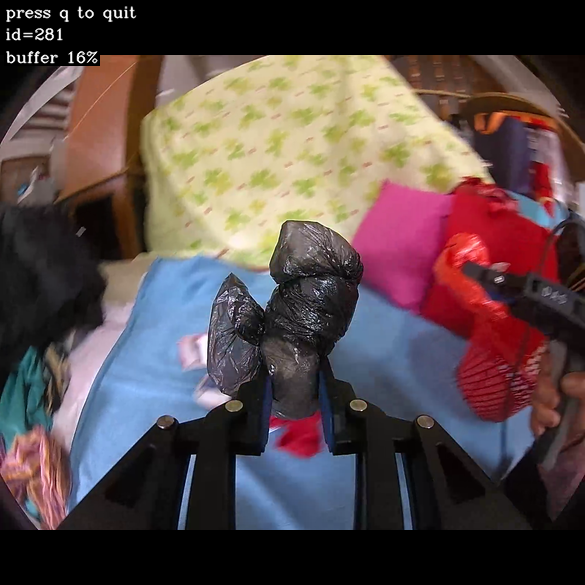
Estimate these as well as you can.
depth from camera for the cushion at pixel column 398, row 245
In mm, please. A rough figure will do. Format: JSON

{"result_mm": 520}

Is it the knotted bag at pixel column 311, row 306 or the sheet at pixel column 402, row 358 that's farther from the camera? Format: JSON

{"result": "sheet"}

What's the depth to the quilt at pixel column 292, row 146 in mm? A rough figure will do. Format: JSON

{"result_mm": 811}

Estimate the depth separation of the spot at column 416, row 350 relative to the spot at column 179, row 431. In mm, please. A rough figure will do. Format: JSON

{"result_mm": 328}

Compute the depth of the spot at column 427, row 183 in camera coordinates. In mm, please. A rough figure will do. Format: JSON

{"result_mm": 570}

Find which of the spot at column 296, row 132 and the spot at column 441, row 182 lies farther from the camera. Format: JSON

{"result": "spot at column 296, row 132"}

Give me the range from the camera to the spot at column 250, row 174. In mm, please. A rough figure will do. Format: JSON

{"result_mm": 830}

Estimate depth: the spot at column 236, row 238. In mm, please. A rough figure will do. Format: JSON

{"result_mm": 802}

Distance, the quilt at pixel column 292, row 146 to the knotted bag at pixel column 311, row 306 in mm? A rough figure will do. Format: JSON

{"result_mm": 988}

